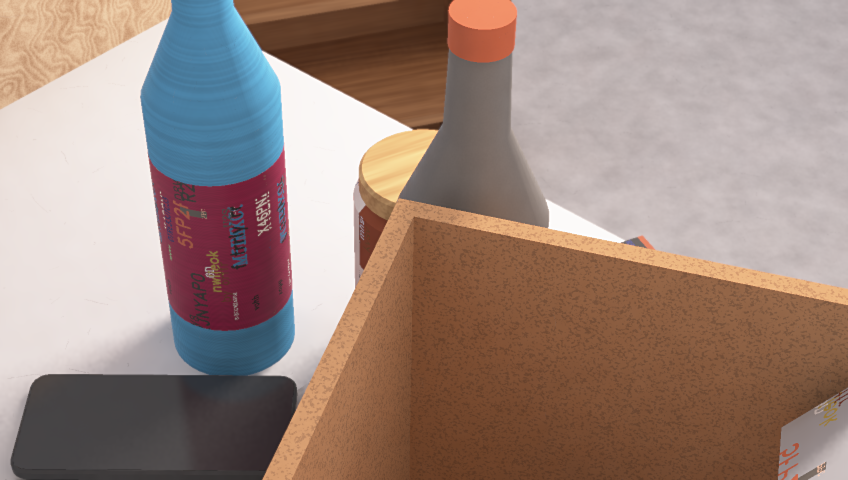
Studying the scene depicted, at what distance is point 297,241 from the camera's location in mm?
963

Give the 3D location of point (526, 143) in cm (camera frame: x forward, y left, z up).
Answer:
(233.0, -16.8, 15.8)

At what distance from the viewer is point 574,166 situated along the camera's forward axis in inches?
90.03

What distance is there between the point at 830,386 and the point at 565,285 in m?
0.126

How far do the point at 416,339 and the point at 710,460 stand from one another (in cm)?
15.4

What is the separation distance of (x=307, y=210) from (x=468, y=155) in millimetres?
348

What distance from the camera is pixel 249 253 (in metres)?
0.807

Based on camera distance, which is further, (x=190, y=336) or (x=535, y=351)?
(x=190, y=336)

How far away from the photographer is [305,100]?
1085 mm

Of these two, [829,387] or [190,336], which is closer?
[829,387]

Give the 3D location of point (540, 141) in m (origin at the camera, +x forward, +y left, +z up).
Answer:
(2.335, -0.191, 0.162)

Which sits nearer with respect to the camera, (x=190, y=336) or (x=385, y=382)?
(x=385, y=382)

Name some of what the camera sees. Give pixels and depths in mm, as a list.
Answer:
- phone [152,426]: 825 mm

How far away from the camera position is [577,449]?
0.712 meters

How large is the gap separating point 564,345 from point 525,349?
2.0 cm

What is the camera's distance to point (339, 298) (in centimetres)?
92.2

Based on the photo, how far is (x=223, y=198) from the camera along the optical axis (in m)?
0.775

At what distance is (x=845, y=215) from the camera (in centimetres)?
220.7
